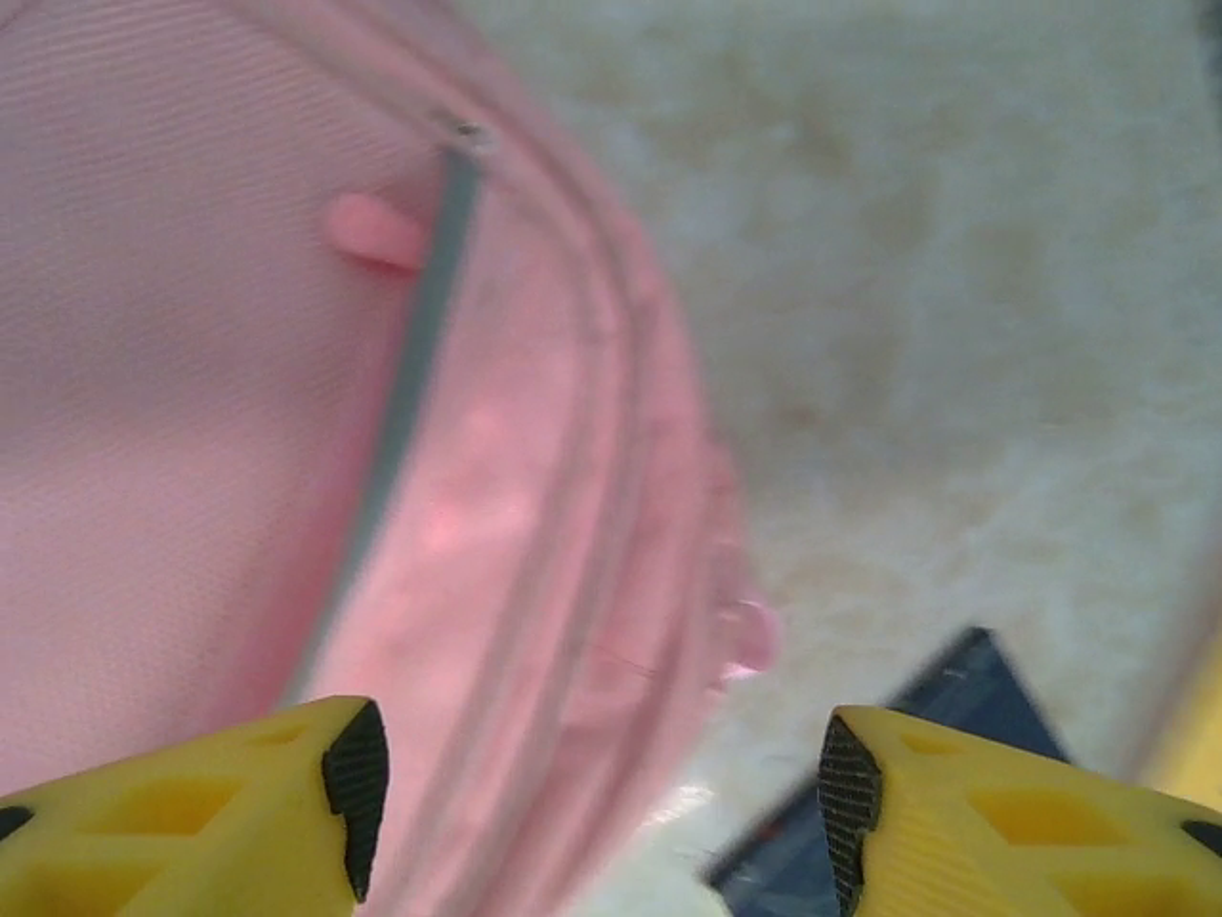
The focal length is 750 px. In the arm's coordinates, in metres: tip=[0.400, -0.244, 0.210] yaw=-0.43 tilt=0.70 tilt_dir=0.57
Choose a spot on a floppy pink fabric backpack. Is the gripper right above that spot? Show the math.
Floppy pink fabric backpack: at (354, 428)
Where the gripper would land: (444, 652)
Gap right in the image ~ -0.022 m
Gap up in the image ~ 0.050 m
Image right, in the arm's axes = (cos(yaw), sin(yaw)) = (cos(-0.43), sin(-0.43)) = (0.909, -0.417)
Image up, in the arm's axes = (-sin(yaw), cos(yaw)) = (0.417, 0.909)
Move = gap right * image right + gap up * image up = -0.022 * (0.909, -0.417) + 0.050 * (0.417, 0.909) = (0.001, 0.055) m
New position = tip + move = (0.400, -0.244) + (0.001, 0.055) = (0.401, -0.189) m
Distance to move = sqrt(0.001**2 + 0.055**2) = 0.055 m
Lined up (within 0.02 m)? 0.055 >= 0.02, so no
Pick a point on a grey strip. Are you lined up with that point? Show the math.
Grey strip: at (440, 277)
Where the gripper would land: (444, 652)
Gap right in the image ~ -0.006 m
Gap up in the image ~ 0.086 m
Image right, in the arm's axes = (cos(yaw), sin(yaw)) = (cos(-0.43), sin(-0.43)) = (0.909, -0.417)
Image up, in the arm's axes = (-sin(yaw), cos(yaw)) = (0.417, 0.909)
Move = gap right * image right + gap up * image up = -0.006 * (0.909, -0.417) + 0.086 * (0.417, 0.909) = (0.030, 0.081) m
New position = tip + move = (0.400, -0.244) + (0.030, 0.081) = (0.430, -0.163) m
Distance to move = sqrt(0.030**2 + 0.081**2) = 0.086 m
Lined up (within 0.02 m)? 0.086 >= 0.02, so no
